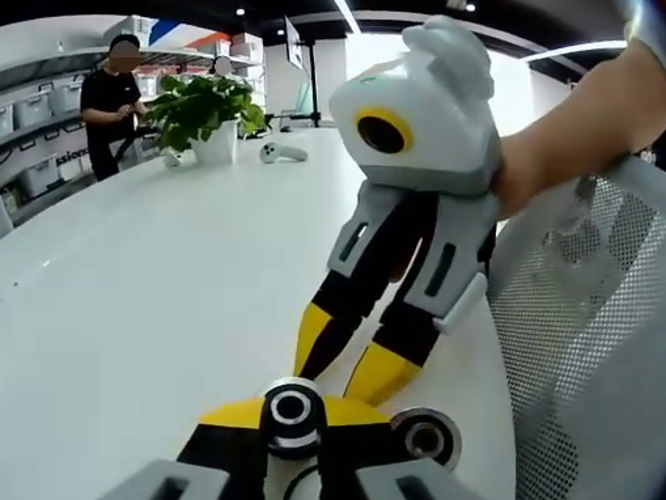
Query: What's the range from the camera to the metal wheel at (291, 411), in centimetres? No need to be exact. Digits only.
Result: 12
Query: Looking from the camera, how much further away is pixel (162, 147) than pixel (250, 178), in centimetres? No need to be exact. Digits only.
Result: 13
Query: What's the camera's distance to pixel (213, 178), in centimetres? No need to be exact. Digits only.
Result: 58
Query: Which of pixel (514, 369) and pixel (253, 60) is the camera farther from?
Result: pixel (253, 60)
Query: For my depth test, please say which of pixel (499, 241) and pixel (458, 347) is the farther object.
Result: pixel (499, 241)
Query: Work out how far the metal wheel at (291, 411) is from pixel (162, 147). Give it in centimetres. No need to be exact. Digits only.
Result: 85
